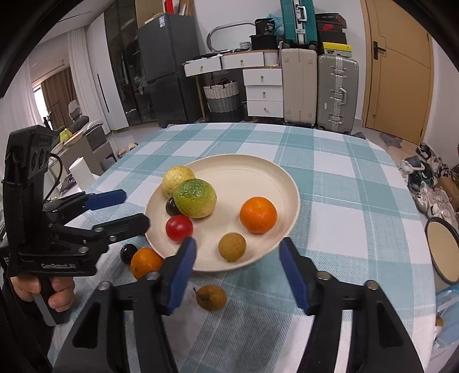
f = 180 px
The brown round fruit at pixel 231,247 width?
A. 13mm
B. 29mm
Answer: B
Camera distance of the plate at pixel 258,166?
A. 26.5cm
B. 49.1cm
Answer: A
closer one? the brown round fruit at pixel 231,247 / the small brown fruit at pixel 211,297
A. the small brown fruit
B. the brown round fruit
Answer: A
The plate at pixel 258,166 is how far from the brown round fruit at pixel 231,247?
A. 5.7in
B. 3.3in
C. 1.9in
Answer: A
